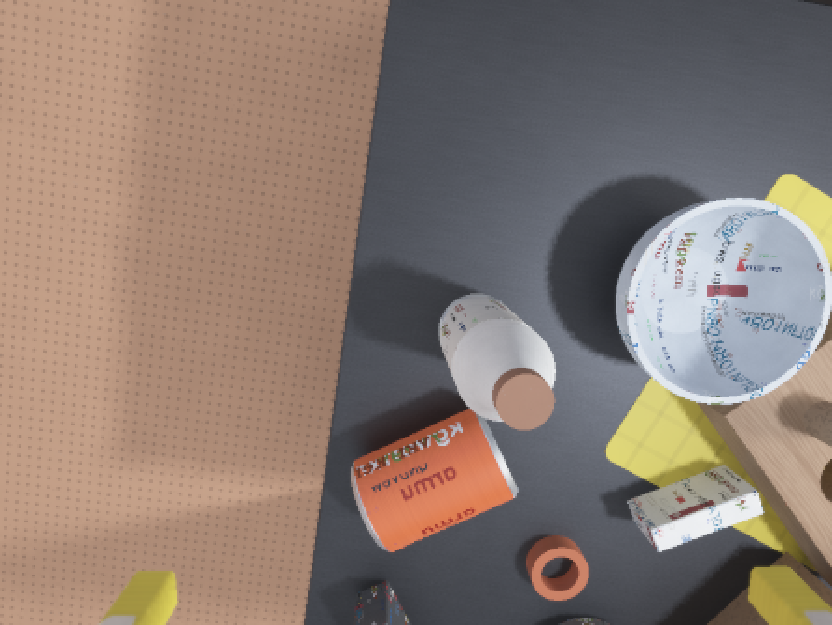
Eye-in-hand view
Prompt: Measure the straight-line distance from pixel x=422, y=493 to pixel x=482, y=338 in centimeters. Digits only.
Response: 14

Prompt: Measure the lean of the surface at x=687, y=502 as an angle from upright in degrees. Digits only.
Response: 0

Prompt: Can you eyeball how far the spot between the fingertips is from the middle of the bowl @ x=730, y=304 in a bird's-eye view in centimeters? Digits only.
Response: 22

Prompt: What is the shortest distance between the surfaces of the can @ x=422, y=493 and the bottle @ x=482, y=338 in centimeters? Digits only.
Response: 2

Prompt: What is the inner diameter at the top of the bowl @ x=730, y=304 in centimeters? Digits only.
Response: 13

